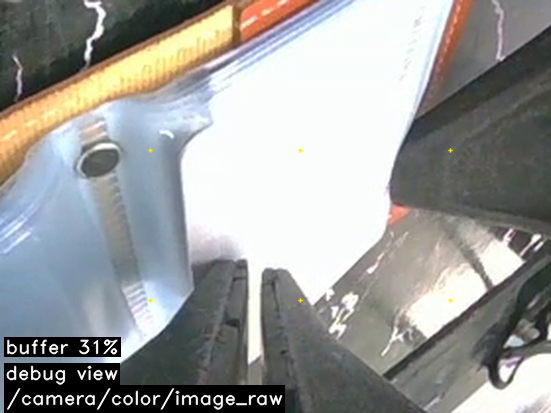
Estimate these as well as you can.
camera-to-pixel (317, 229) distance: 17.3 centimetres.
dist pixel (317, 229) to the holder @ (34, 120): 8.0 centimetres.
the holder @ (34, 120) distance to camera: 10.4 centimetres.
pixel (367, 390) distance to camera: 8.9 centimetres.
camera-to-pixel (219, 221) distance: 13.9 centimetres.
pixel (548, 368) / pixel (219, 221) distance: 45.6 centimetres.
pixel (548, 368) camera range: 54.5 centimetres.
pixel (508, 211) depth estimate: 18.0 centimetres.
